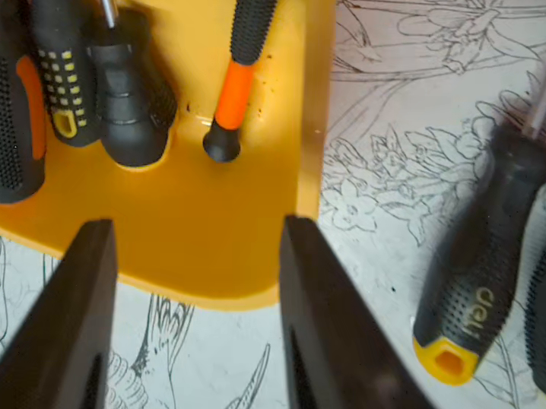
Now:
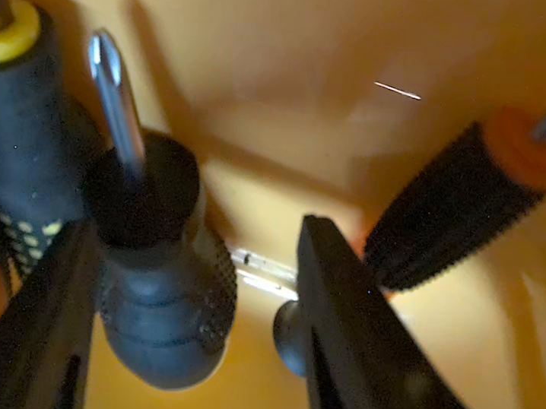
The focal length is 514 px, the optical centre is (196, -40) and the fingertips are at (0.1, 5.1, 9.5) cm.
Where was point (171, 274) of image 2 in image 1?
[131, 74]
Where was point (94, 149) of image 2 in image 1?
[88, 13]
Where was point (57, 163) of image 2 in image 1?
[69, 14]
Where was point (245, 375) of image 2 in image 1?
[184, 172]
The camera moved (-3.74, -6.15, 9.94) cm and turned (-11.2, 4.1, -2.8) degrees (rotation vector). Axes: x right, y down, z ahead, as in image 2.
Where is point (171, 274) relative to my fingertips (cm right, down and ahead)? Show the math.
Same point in image 1: (131, 74)
Lens distortion: small
With the camera's turn undone = (131, 74) rotated by (11.2, -4.1, 2.8) degrees = (92, -32)
Shift in y = -32 - 274 = -306 px
Pixels from centre = -32 - (-40) = 8 px
Depth = (focal length * move down - pixels from centre * move ahead) / shift = (514 * (-6.15) - 8 * 9.94) / (-306) = (-3161.1 - 79.52) / (-306) = -3240.62 / (-306) = 10.6 cm
Right of the camera ≈ -0.5 cm
Down from the camera ≈ 6.1 cm
Offset = (right, down, depth) - fingertips = (-0.5, 6.1, 10.6) - (0.1, 5.1, 9.5) = (-0.6, 1.0, 1.1) cm
Between the fingers? maybe
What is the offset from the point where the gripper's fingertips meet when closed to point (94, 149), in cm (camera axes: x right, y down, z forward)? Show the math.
Same point in image 1: (88, 13)
Lens distortion: small
With the camera's turn undone = (88, 13) rotated by (11.2, -4.1, 2.8) degrees = (49, -94)
Shift in y = -94 - 149 = -243 px
Pixels from centre = -94 - (-40) = -54 px
Depth = (focal length * move down - pixels from centre * move ahead) / shift = (514 * (-6.15) - (-54) * 9.94) / (-243) = (-3161.1 - (-536.76)) / (-243) = -2624.34 / (-243) = 10.8 cm
Right of the camera ≈ -2.1 cm
Down from the camera ≈ 3.7 cm
Offset = (right, down, depth) - fingertips = (-2.1, 3.7, 10.8) - (0.1, 5.1, 9.5) = (-2.2, -1.4, 1.3) cm
Between the fingers? no
